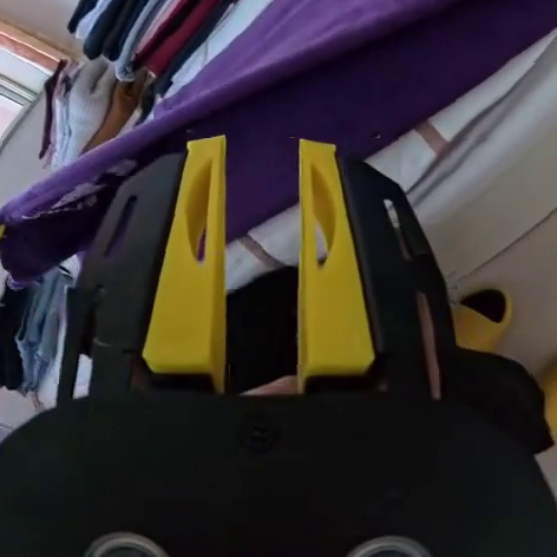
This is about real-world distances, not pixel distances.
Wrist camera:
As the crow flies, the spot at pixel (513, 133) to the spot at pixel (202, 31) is 0.62 metres.
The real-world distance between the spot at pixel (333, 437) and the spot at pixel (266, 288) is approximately 0.27 metres.
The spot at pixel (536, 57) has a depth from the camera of 0.15 metres.
